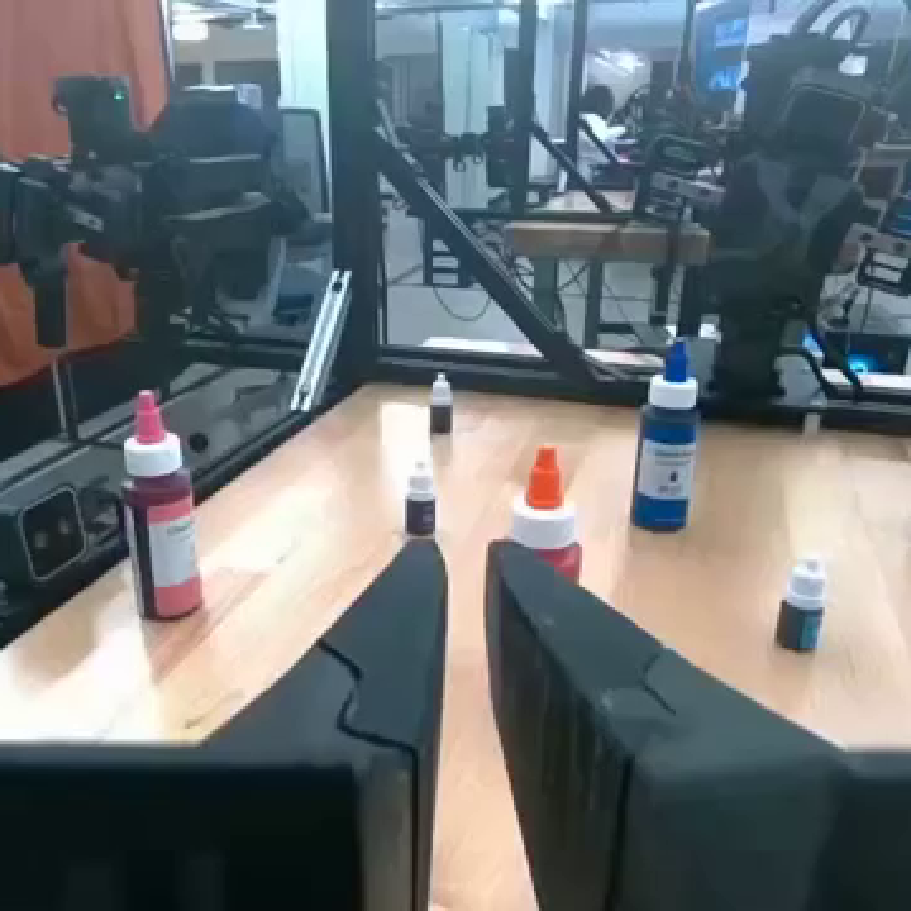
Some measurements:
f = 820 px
the red bottle seen at (158, 497) distance from fingertips (inches):
12.6
the blue bottle seen at (664, 459) horizontal offset from tool tip (inches; use signs: + is left):
-6.1
the orange-capped bottle seen at (540, 509) distance along gripper axis (inches):
8.0
the orange-capped bottle seen at (540, 509) left/right from fingers (inches; count left as positive):
-1.9
